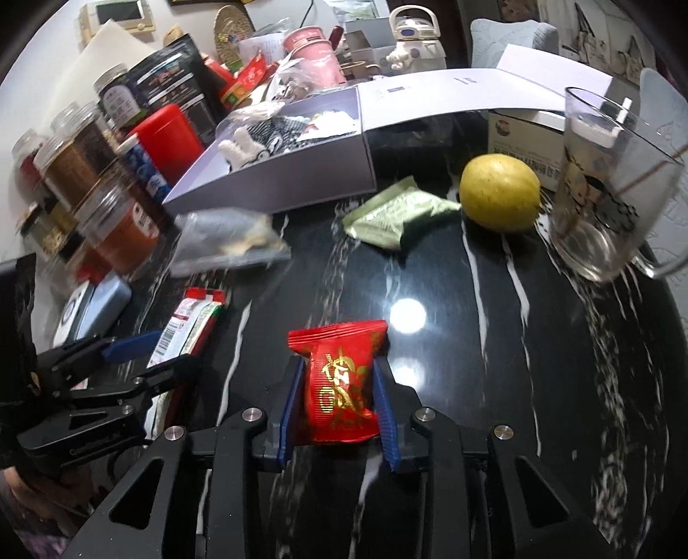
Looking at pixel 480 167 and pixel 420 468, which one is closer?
pixel 420 468

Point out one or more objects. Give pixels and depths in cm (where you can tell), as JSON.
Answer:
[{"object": "glass mug", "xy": [606, 185]}, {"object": "green sachet", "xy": [398, 213], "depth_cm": 18.1}, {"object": "red canister", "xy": [165, 133], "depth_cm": 25.5}, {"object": "yellow lemon", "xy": [499, 191], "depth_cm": 12.9}]

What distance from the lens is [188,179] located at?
0.271 metres

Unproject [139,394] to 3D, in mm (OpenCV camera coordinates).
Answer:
(-111, 57, 109)

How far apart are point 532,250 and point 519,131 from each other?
4.34 inches

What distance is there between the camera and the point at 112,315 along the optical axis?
0.229 m

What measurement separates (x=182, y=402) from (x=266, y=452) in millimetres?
131

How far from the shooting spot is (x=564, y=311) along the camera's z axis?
11.8cm

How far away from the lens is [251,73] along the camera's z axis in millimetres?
395

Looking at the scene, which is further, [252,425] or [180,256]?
[180,256]

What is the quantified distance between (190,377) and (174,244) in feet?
0.672

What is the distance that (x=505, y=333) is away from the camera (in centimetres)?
12.5

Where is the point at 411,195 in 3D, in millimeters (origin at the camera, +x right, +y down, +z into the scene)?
(56, -76, 191)

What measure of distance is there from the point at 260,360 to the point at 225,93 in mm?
442

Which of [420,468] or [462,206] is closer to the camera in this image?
[420,468]

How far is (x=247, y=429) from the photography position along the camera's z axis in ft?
0.226

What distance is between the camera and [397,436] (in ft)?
0.227

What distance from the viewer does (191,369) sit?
152 mm
